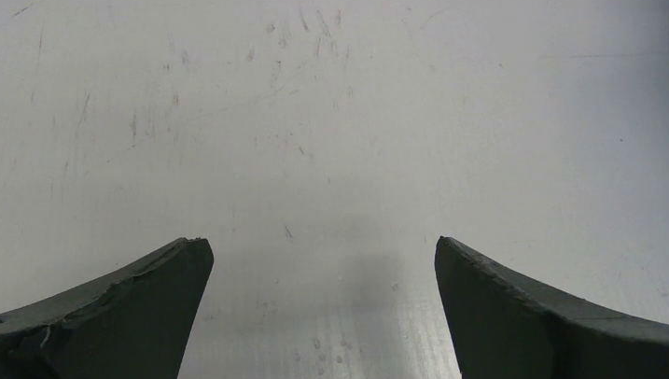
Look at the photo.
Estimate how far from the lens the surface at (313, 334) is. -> 7.3 inches.
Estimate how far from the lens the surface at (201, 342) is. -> 7.1 inches.
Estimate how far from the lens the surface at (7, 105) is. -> 8.3 inches.
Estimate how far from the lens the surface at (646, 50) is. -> 9.9 inches.
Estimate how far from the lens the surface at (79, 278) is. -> 7.3 inches.
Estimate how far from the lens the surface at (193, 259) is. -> 5.4 inches.
